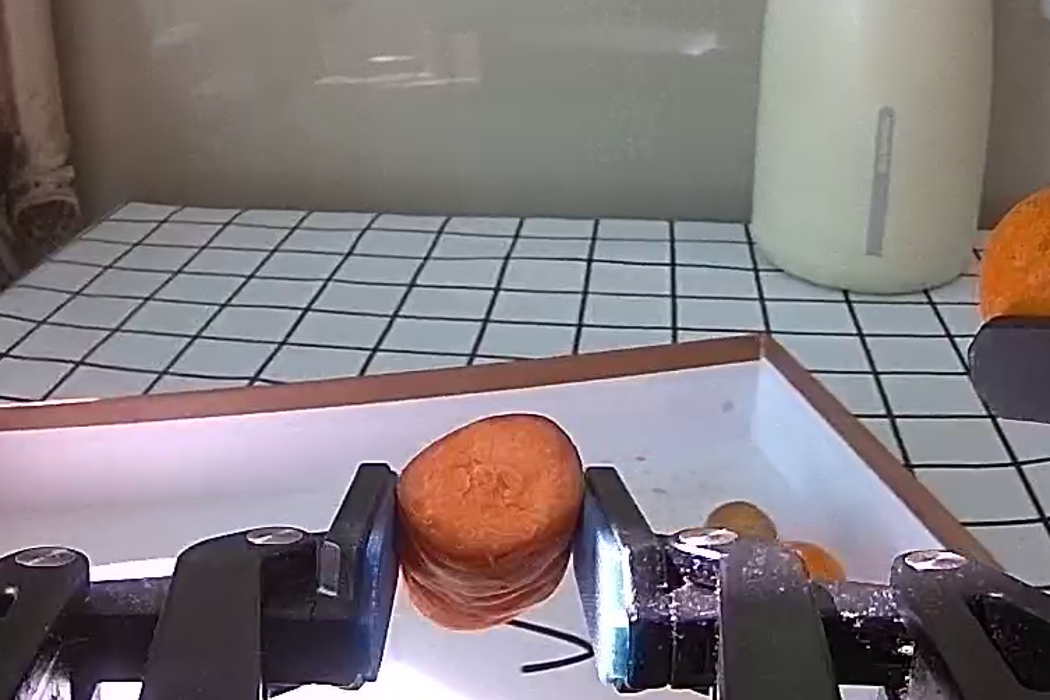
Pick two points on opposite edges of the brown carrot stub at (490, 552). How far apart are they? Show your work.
Real size ~ 3.0 cm
Endpoints: (490, 419), (490, 625)
Apparent size = 625 - 419 = 206 px
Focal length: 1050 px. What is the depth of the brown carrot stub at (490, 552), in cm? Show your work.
Depth = focal length * real size / apparent size = 1050 * 3.0 / 206 = 15.3 cm
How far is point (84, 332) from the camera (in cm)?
51.4
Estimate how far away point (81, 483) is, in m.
0.35
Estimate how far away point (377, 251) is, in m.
0.61
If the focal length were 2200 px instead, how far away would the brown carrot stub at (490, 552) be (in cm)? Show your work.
Depth = focal length * real size / apparent size = 2200 * 3.0 / 206 = 32.0 cm
